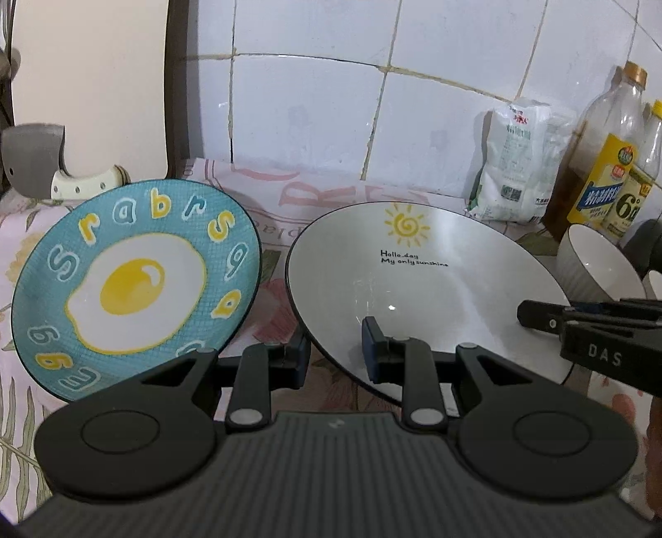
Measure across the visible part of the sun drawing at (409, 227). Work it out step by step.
Real size ~ 3.8 cm
Opposite edges: (389, 209), (422, 239)
Size in the image = sqrt((422 - 389)**2 + (239 - 209)**2) = 45 px
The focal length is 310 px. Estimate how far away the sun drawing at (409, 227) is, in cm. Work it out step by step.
Depth = focal length * real size / size in the image = 310 * 3.8 / 45 = 26.2 cm
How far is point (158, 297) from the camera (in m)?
0.188
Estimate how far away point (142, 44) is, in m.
0.189
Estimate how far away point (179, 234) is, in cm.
23.1
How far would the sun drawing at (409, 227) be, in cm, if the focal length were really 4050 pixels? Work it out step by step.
Depth = focal length * real size / size in the image = 4050 * 3.8 / 45 = 342.0 cm
